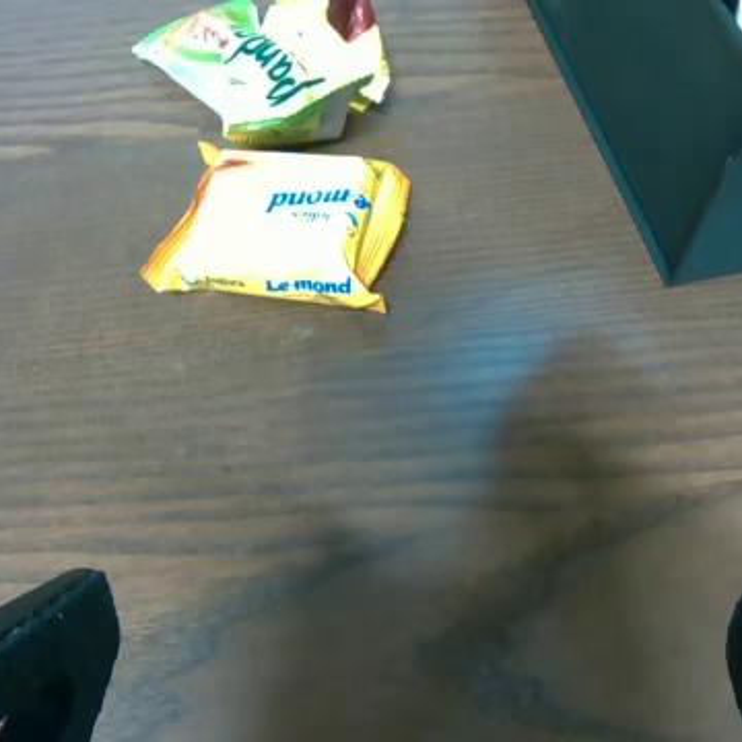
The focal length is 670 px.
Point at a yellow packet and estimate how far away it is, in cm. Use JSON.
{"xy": [285, 229], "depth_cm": 21.7}
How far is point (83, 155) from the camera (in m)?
0.273
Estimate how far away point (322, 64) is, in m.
0.246
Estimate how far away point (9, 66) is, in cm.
30.6
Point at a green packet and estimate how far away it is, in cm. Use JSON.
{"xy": [273, 73], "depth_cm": 23.8}
